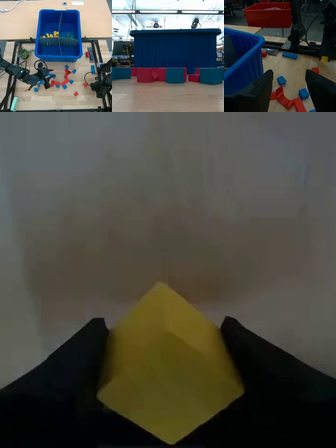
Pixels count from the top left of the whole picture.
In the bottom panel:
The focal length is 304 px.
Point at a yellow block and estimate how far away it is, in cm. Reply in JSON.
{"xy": [168, 357], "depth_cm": 7.9}
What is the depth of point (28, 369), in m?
0.14
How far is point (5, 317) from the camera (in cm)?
13.1
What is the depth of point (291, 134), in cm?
10.0
